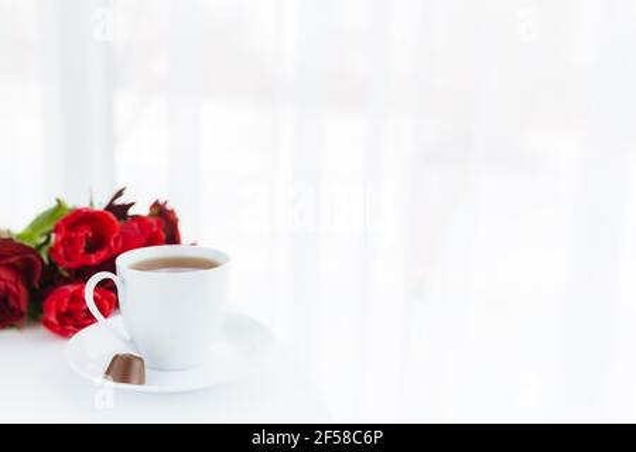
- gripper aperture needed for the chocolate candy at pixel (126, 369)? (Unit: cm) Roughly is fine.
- 3 cm
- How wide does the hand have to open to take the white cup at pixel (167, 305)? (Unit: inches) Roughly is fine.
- 4 in
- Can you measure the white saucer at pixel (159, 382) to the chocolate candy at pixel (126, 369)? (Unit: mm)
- 27 mm
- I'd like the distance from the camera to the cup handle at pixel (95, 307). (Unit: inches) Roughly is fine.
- 31 in
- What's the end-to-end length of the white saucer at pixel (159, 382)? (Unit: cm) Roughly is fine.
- 15 cm
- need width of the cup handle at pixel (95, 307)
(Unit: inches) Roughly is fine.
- 1 in
